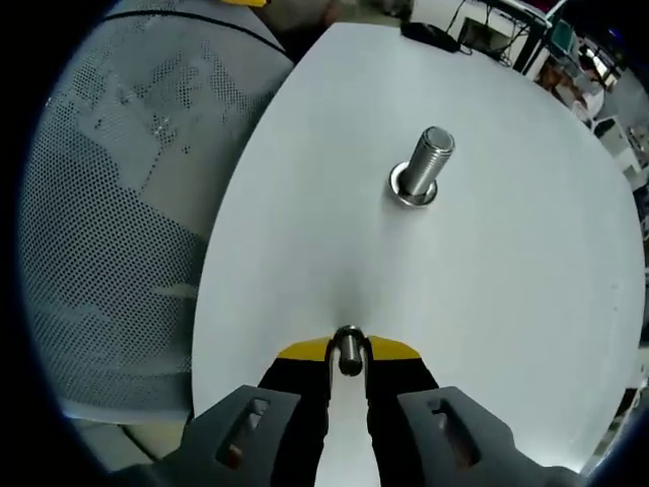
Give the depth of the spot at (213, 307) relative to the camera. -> 14.6 centimeters, roughly.
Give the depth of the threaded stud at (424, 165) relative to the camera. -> 11.3 centimeters, roughly.
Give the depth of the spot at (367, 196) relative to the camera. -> 16.2 centimeters, roughly.
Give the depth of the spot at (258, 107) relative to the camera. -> 21.0 centimeters, roughly.
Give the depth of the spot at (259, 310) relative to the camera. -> 14.5 centimeters, roughly.
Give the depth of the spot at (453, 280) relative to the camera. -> 14.4 centimeters, roughly.
